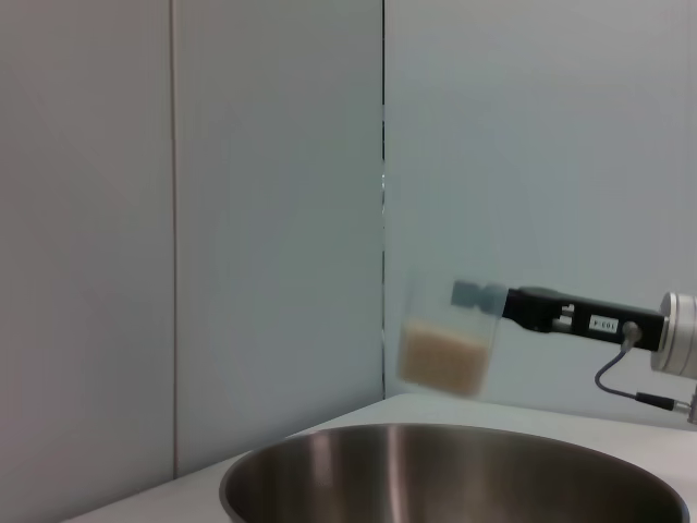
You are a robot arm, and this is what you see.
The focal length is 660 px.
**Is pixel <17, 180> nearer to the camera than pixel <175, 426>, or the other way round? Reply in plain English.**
I'd say pixel <17, 180>.

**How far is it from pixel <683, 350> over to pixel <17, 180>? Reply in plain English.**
roughly 475 millimeters

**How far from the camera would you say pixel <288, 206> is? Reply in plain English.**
Estimated at 733 millimeters.

